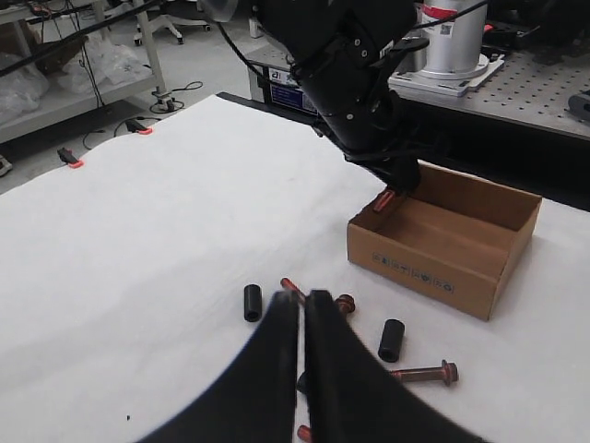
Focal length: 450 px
The box at (424, 268) lies at roughly 0.4 m from the camera.
The distance separating pixel (64, 113) and pixel (198, 84) is roughly 0.9 m.
The real-world distance between the box at (424, 268) and pixel (214, 59) is approximately 3.4 m.
Of the pair pixel (198, 84) and pixel (418, 344), the one farther out is pixel (198, 84).
Straight-line distance, pixel (266, 108) to pixel (418, 344): 0.6 m.
Of pixel (21, 76) and pixel (214, 59), the one sitting further away is pixel (214, 59).
Pixel (64, 113) lies at roughly 2.5 m from the camera.
